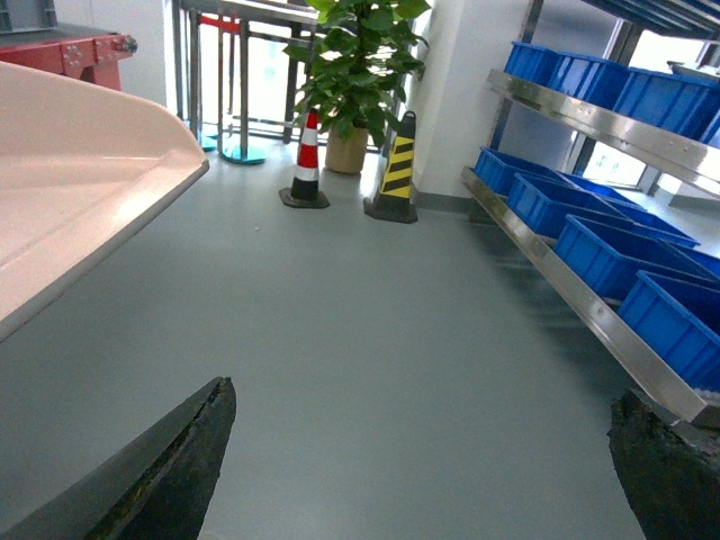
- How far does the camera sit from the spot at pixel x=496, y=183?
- about 2.42 m
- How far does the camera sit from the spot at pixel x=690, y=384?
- about 1.24 m
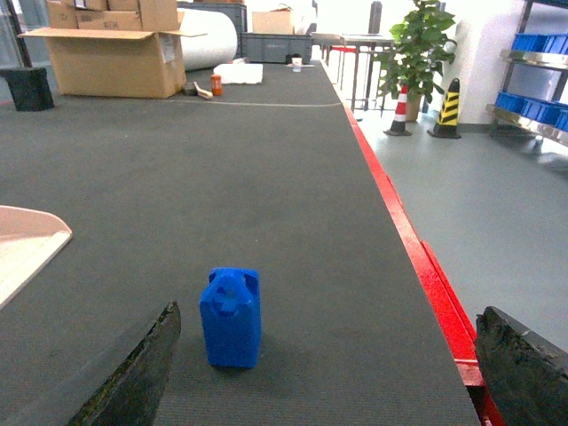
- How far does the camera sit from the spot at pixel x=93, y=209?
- about 0.61 m
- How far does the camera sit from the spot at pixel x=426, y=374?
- about 0.33 m
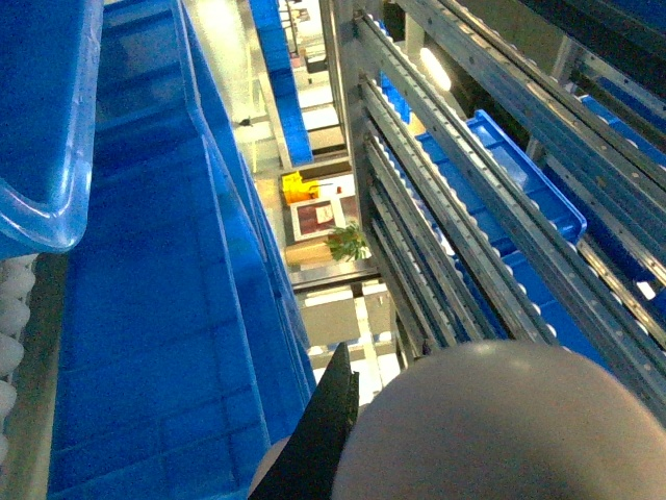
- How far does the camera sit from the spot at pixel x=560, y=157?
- about 0.44 m
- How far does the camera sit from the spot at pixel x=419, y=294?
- about 1.25 m
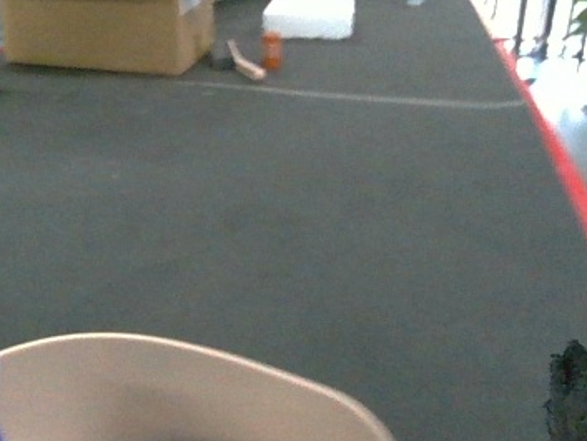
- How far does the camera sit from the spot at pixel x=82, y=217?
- about 0.86 m
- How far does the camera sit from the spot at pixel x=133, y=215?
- about 0.87 m
